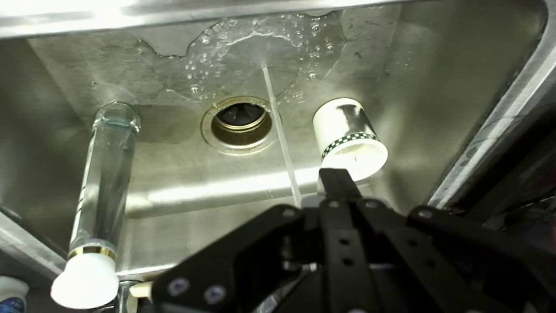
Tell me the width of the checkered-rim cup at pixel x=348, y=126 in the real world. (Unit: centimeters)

8cm

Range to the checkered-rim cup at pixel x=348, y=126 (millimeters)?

397mm

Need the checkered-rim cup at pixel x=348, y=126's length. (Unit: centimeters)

11cm

